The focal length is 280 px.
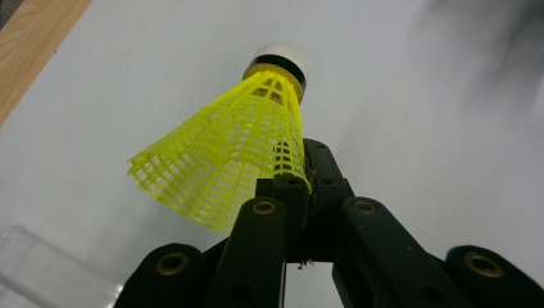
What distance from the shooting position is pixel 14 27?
0.285m

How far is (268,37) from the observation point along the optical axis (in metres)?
0.275

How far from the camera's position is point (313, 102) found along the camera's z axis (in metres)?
0.260

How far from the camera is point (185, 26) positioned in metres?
0.280

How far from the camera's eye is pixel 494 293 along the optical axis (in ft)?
0.164

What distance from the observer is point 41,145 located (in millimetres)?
257

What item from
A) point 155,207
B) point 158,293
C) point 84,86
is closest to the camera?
point 158,293

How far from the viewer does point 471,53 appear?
267mm

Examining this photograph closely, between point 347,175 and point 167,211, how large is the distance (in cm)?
16.0

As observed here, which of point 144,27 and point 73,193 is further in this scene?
point 144,27

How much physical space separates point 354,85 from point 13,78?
334 mm

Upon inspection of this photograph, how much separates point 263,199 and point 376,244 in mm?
32

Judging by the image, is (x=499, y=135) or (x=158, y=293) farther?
(x=499, y=135)

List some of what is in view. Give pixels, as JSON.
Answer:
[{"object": "yellow plastic shuttlecock", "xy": [238, 159]}]

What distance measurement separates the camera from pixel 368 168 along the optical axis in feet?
0.809

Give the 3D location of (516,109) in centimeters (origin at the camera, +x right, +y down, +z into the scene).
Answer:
(22.5, -4.1, 25.5)

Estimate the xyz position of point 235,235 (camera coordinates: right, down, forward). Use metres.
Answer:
(-0.008, 0.019, 0.063)

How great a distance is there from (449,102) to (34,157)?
389 mm
